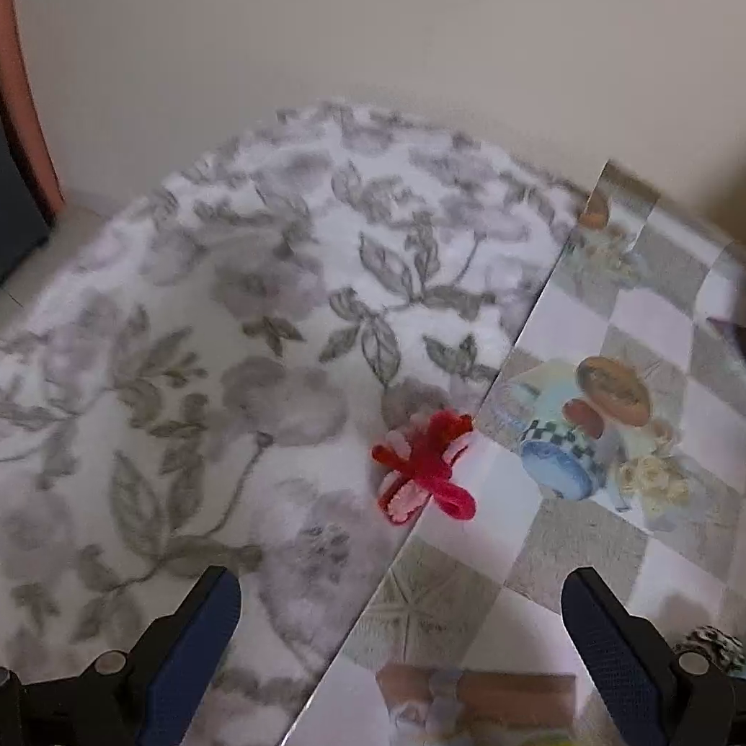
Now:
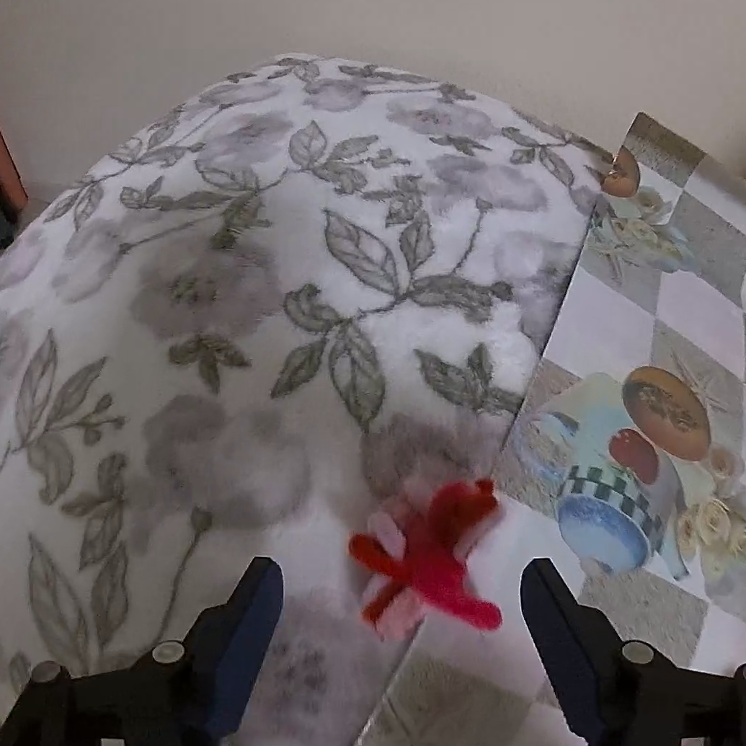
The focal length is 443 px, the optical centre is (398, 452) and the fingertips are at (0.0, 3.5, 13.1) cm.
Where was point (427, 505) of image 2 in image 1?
[426, 427]
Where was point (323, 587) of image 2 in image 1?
[350, 488]
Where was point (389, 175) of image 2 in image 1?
[409, 210]
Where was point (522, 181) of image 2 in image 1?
[511, 218]
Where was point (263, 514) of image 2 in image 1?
[310, 436]
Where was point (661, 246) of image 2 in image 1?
[622, 269]
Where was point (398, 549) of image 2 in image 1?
[406, 454]
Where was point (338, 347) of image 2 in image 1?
[368, 332]
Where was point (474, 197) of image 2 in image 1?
[473, 229]
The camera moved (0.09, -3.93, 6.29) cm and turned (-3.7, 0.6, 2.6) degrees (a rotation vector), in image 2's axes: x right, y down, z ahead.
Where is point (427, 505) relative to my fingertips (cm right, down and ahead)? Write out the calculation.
In image 1: (426, 427)
Lens distortion: small
Corrected for the turn = (426, 427) rotated by (3.7, -0.6, -2.6) degrees = (420, 397)
Disparity in y = 397 - 505 = -108 px
Pixels from centre = 397 - 452 = -55 px
Depth = (focal length * move down - pixels from centre * move ahead) / disparity = (443 * (-3.93) - (-55) * 6.29) / (-108) = (-1740.99 - (-345.95)) / (-108) = -1395.04 / (-108) = 12.9 cm
Right of the camera = (x - centre x) * depth / focal length = (427 - 398) * 12.9 / 443 = 0.8 cm
Down from the camera = (y - centre y) * depth / focal length = (505 - 452) * 12.9 / 443 = 1.5 cm
Offset = (right, down, depth) - fingertips = (0.8, 1.5, 12.9) - (0.0, 3.5, 13.1) = (0.8, -2.0, -0.2) cm
Between the fingers? no
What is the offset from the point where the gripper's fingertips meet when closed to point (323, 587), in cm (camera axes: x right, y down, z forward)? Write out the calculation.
In image 1: (350, 488)
Lens distortion: small
Corrected for the turn = (350, 488) rotated by (3.7, -0.6, -2.6) degrees = (346, 462)
Disparity in y = 462 - 587 = -125 px
Pixels from centre = 462 - 452 = 10 px
Depth = (focal length * move down - pixels from centre * move ahead) / disparity = (443 * (-3.93) - 10 * 6.29) / (-125) = (-1740.99 - 62.9) / (-125) = -1803.89 / (-125) = 14.4 cm
Right of the camera: about -2.5 cm
Down from the camera: about 4.6 cm
Offset = (right, down, depth) - fingertips = (-2.5, 4.6, 14.4) - (0.0, 3.5, 13.1) = (-2.5, 1.1, 1.3) cm
Between the fingers? maybe
